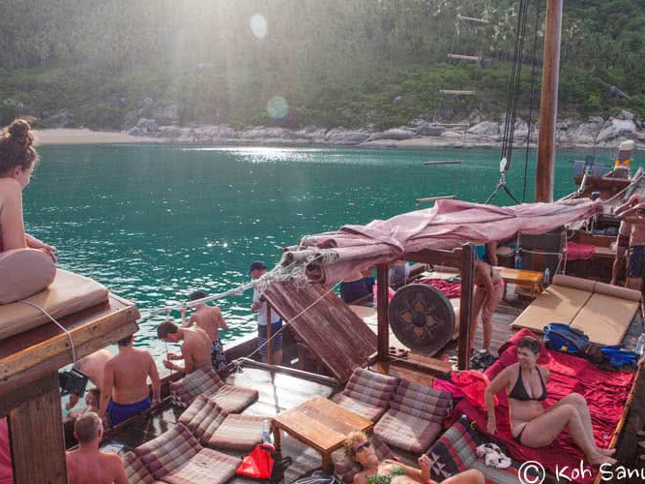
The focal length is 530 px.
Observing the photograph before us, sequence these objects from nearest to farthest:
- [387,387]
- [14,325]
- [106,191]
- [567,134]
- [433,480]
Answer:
[14,325], [433,480], [387,387], [106,191], [567,134]

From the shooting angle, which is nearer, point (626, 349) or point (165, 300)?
point (626, 349)

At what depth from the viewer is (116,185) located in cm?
5559

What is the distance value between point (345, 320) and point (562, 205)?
4753 millimetres

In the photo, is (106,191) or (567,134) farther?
(567,134)

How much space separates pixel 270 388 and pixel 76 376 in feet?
8.62

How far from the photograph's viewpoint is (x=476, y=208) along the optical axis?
842cm

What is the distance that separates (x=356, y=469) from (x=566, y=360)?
4.64 metres

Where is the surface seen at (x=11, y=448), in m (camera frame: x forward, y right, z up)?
(2.56, -1.53, -1.02)

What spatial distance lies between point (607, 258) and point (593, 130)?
2902 inches

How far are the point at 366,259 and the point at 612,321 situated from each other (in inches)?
224

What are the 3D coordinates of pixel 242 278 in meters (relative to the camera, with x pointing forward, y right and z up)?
(25.77, -3.91, -1.78)

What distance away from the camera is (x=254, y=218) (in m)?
40.8

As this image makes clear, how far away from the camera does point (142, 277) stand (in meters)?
25.7

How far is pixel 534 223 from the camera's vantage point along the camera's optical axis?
30.3 feet

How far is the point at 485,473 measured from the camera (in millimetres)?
5405

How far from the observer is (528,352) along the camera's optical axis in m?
5.43

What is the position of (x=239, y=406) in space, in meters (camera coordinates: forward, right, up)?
(7.04, -1.12, -2.20)

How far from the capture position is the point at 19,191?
280cm

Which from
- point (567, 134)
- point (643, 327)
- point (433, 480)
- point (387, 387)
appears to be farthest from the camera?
point (567, 134)

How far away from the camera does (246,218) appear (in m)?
40.7

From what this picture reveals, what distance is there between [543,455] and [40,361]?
5.12 m
